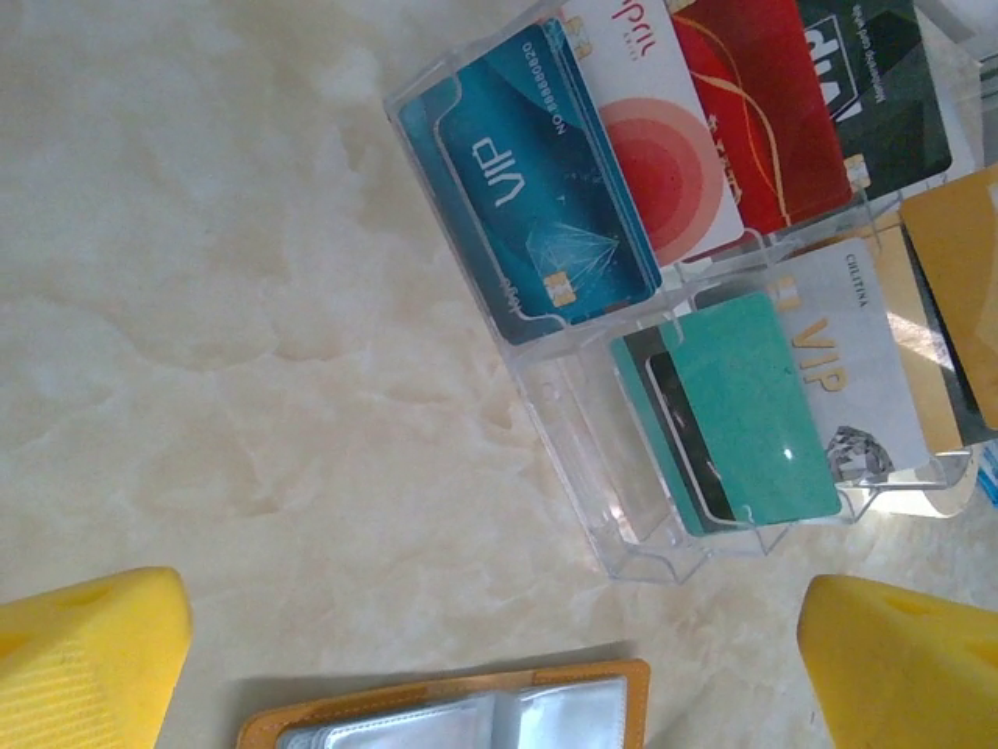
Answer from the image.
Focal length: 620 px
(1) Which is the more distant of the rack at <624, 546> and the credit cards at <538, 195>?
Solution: Comparing the rack at <624, 546> with the credit cards at <538, 195>, the object at greater depth is the rack.
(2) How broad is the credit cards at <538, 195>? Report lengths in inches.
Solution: A grasp on the credit cards at <538, 195> requires a jaw opening of about 2.4 in.
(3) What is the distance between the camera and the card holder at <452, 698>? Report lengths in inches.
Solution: Along the camera's viewing axis, the card holder at <452, 698> is 7.7 in out.
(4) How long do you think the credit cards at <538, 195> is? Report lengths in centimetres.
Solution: The estimated length of the credit cards at <538, 195> is 9.1 cm.
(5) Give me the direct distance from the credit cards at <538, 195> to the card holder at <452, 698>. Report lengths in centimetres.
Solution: The direct distance between the credit cards at <538, 195> and the card holder at <452, 698> works out to 16.3 cm.
